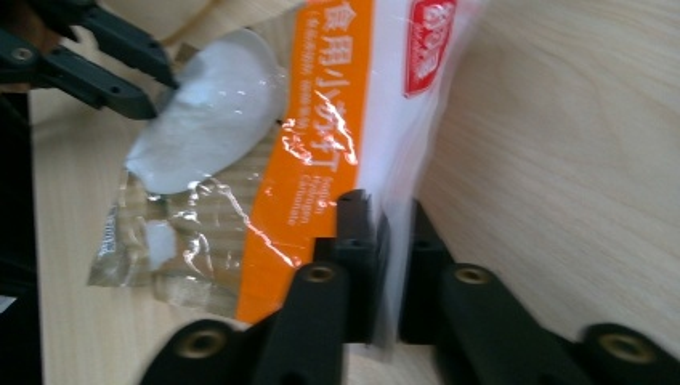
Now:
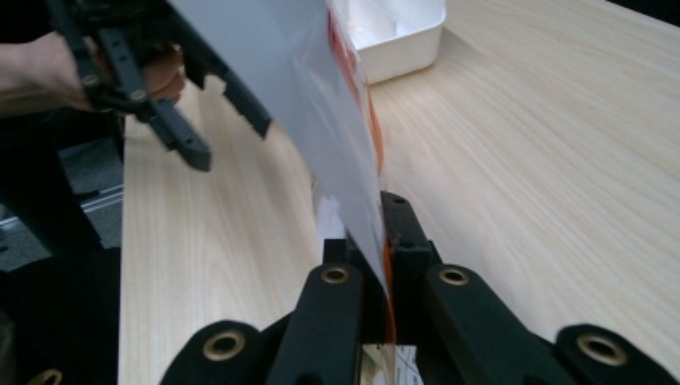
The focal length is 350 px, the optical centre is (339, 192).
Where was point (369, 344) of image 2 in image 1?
on the gripper
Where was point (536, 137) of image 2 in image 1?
out of view
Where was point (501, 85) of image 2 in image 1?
out of view
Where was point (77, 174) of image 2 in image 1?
hidden
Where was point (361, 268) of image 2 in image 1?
on the gripper
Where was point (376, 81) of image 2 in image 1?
out of view
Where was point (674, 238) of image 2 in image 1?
out of view
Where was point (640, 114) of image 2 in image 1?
out of view
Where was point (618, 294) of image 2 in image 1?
out of view
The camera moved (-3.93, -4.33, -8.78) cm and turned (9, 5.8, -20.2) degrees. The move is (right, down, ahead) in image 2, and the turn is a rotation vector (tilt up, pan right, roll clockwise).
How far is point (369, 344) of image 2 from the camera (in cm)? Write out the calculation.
Same point in image 1: it moves with the camera, so can't triangulate
Estimated depth ≈ 7.9 cm
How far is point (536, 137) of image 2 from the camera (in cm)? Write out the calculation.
Same point in image 1: out of view, so can't triangulate
Estimated depth ≈ 30.0 cm
